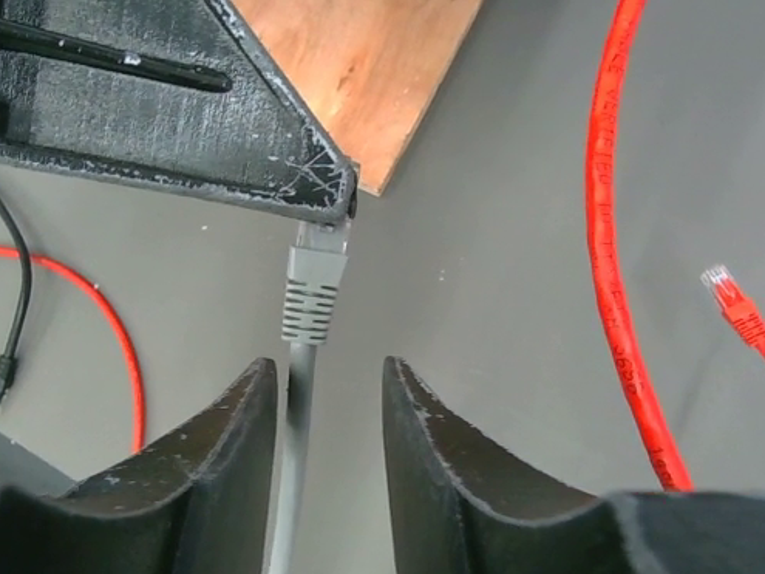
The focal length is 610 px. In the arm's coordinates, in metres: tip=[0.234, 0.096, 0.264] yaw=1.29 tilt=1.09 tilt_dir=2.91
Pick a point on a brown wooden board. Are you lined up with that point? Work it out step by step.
Brown wooden board: at (359, 19)
Where the gripper would land if lowered vertically: (329, 369)
Error right in the picture ≈ -0.006 m (as if seen from straight overhead; perspective puts the point's pixel right of the landing spot)
Error up in the picture ≈ 0.269 m
Picture right, in the arm's axes = (cos(yaw), sin(yaw)) = (cos(1.29), sin(1.29)) = (0.277, 0.961)
Picture up, in the arm's axes = (-sin(yaw), cos(yaw)) = (-0.961, 0.277)
Move = error right × picture right + error up × picture up = -0.006 × (0.277, 0.961) + 0.269 × (-0.961, 0.277) = (-0.260, 0.069) m
Goal = tip + move = (0.234, 0.096) + (-0.260, 0.069) = (-0.026, 0.165) m
Distance to move = √((-0.260)² + 0.069²) = 0.269 m
Lined up (within 0.02 m)? 0.269 ≥ 0.02, so no
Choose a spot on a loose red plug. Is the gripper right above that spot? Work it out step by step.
Loose red plug: at (733, 296)
Where the gripper would land if lowered vertically: (329, 369)
Error right in the picture ≈ 0.190 m
Error up in the picture ≈ 0.051 m
Picture right, in the arm's axes = (cos(yaw), sin(yaw)) = (cos(1.29), sin(1.29)) = (0.277, 0.961)
Picture up, in the arm's axes = (-sin(yaw), cos(yaw)) = (-0.961, 0.277)
Move = error right × picture right + error up × picture up = 0.190 × (0.277, 0.961) + 0.051 × (-0.961, 0.277) = (0.004, 0.197) m
Goal = tip + move = (0.234, 0.096) + (0.004, 0.197) = (0.238, 0.293) m
Distance to move = √(0.004² + 0.197²) = 0.197 m
Lined up (within 0.02 m)? 0.197 ≥ 0.02, so no
